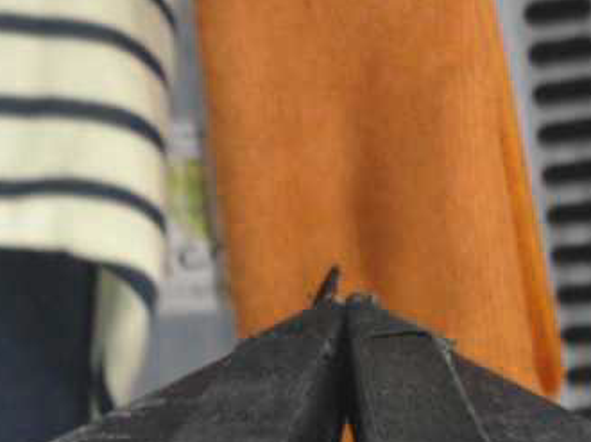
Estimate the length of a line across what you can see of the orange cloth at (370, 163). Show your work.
True size ≈ 7.9 cm
Endpoints: (218, 191), (521, 137)
Apparent size = sqrt((521 - 218)^2 + (191 - 137)^2) = 308 px
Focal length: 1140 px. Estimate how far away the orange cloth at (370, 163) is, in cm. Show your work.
Distance = focal length * true size / apparent size = 1140 * 7.9 / 308 = 29.2 cm
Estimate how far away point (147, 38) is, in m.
0.273
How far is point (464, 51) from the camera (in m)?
0.274
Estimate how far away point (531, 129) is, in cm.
38.1
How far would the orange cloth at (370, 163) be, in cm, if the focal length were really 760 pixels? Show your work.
Distance = focal length * true size / apparent size = 760 * 7.9 / 308 = 19.5 cm
